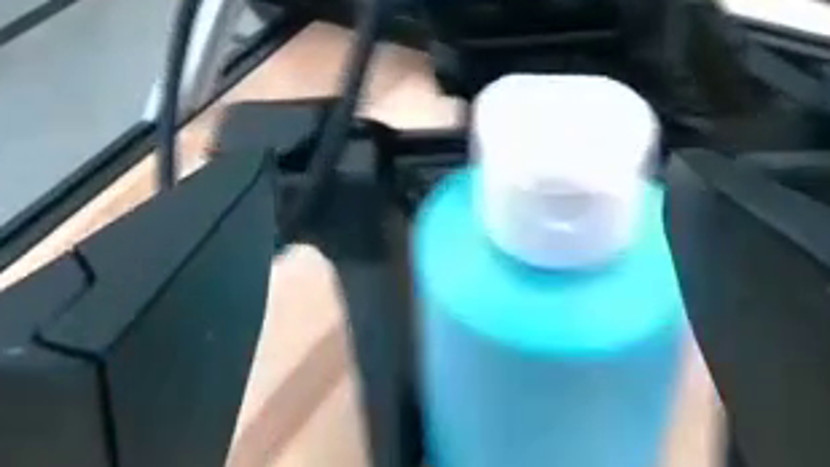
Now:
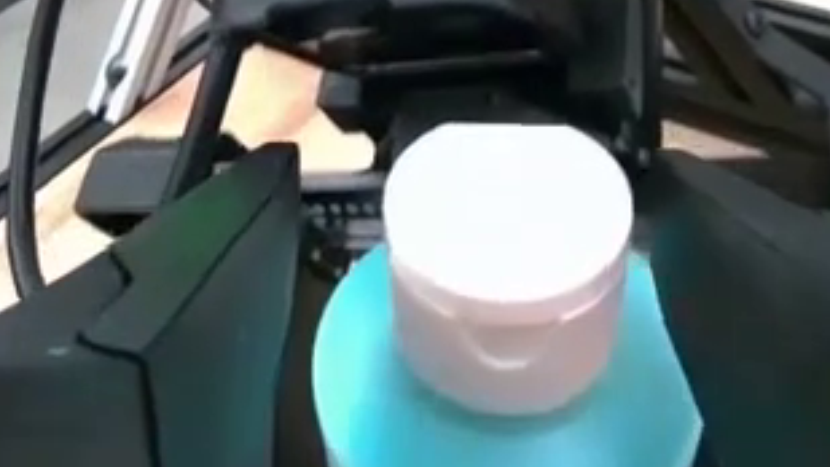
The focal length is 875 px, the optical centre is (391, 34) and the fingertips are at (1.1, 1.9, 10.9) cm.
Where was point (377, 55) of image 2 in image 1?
[486, 31]
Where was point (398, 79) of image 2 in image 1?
[499, 50]
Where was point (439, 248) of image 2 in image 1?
[525, 147]
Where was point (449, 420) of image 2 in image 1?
[514, 275]
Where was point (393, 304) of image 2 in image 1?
[484, 191]
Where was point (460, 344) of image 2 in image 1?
[530, 212]
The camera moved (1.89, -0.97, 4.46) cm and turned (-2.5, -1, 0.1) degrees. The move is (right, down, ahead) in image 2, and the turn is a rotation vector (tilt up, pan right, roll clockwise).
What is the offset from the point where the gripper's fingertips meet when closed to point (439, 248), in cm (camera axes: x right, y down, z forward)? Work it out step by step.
In image 1: (525, 147)
Lens distortion: small
Without the rotation = (525, 147) rotated by (2.5, 1, -0.1) degrees = (540, 108)
Parallax in y = 108 - 248 = -140 px
Pixels from centre = 108 - 34 = 74 px
Depth = (focal length · move down - pixels from centre · move ahead) / parallax = (875 · (-0.97) - 74 · 4.46) / (-140) = (-848.75 - 330.04) / (-140) = -1178.79 / (-140) = 8.4 cm
Right of the camera = (x - centre x) · depth / focal length = (439 - 391) · 8.4 / 875 = 0.5 cm
Down from the camera = (y - centre y) · depth / focal length = (248 - 34) · 8.4 / 875 = 2.1 cm
Offset = (right, down, depth) - fingertips = (0.5, 2.1, 8.4) - (1.1, 1.9, 10.9) = (-0.6, 0.2, -2.5) cm
Would closing now pinch that exact spot? yes
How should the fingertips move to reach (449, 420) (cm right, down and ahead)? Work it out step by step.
In image 1: (514, 275)
Lens distortion: small
Without the rotation = (514, 275) rotated by (2.5, 1, -0.1) degrees = (529, 235)
Parallax in y = 235 - 420 = -185 px
Pixels from centre = 235 - 34 = 201 px
Depth = (focal length · move down - pixels from centre · move ahead) / parallax = (875 · (-0.97) - 201 · 4.46) / (-185) = (-848.75 - 896.46) / (-185) = -1745.21 / (-185) = 9.4 cm
Right of the camera = (x - centre x) · depth / focal length = (449 - 391) · 9.4 / 875 = 0.6 cm
Down from the camera = (y - centre y) · depth / focal length = (420 - 34) · 9.4 / 875 = 4.1 cm
Offset = (right, down, depth) - fingertips = (0.6, 4.1, 9.4) - (1.1, 1.9, 10.9) = (-0.5, 2.2, -1.5) cm
Would closing now pinch that exact spot? maybe
